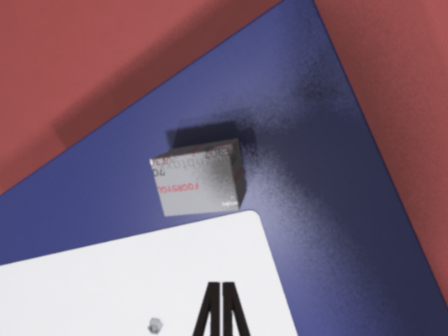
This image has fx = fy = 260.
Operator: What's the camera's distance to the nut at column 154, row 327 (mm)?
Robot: 322 mm
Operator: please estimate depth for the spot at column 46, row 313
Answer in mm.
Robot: 362 mm
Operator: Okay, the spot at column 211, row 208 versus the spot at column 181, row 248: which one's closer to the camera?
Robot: the spot at column 211, row 208
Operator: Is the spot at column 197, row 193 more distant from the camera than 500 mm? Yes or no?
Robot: no
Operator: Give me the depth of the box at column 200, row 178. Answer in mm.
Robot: 208 mm
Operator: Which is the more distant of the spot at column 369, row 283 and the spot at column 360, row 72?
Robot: the spot at column 360, row 72
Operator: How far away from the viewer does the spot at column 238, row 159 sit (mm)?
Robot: 230 mm
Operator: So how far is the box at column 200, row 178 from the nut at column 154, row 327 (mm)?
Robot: 234 mm
